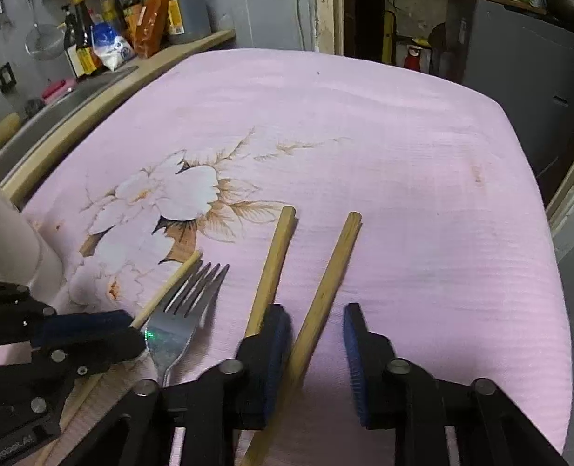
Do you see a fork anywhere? yep
